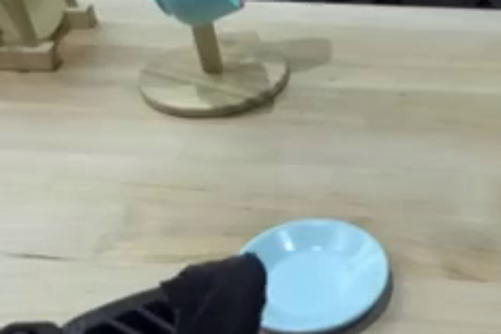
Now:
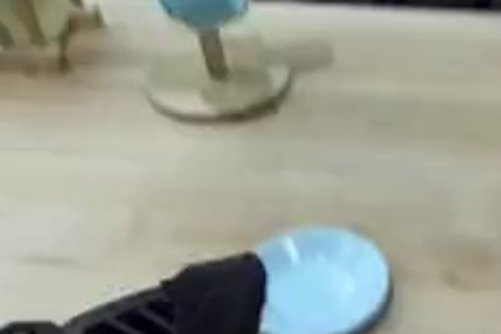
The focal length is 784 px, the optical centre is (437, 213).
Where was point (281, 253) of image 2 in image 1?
[276, 247]
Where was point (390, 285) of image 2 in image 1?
[389, 277]
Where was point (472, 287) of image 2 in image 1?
[474, 280]
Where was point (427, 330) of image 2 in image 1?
[428, 323]
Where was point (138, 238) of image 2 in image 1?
[129, 233]
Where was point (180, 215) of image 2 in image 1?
[173, 209]
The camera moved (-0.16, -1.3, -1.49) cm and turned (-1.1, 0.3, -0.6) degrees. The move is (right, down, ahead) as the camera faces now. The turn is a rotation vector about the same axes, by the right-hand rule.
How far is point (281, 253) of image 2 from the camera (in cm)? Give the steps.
Same point in image 1: (276, 247)
Lens distortion: small
Corrected for the turn = (276, 247) rotated by (1.1, -0.3, 0.6) degrees = (272, 230)
Shift in y = 230 - 253 = -23 px
Pixels from centre = 230 - 213 = 17 px
Depth = (focal length * move down - pixels from centre * move ahead) / shift = (784 * (-1.3) - 17 * (-1.49)) / (-23) = (-1019.2 - (-25.33)) / (-23) = -993.87 / (-23) = 43.2 cm
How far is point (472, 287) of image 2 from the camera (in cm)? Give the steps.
Same point in image 1: (474, 280)
Lens distortion: small
Corrected for the turn = (474, 280) rotated by (1.1, -0.3, 0.6) degrees = (469, 265)
Shift in y = 265 - 287 = -22 px
Pixels from centre = 265 - 213 = 52 px
Depth = (focal length * move down - pixels from centre * move ahead) / shift = (784 * (-1.3) - 52 * (-1.49)) / (-22) = (-1019.2 - (-77.48)) / (-22) = -941.72 / (-22) = 42.8 cm
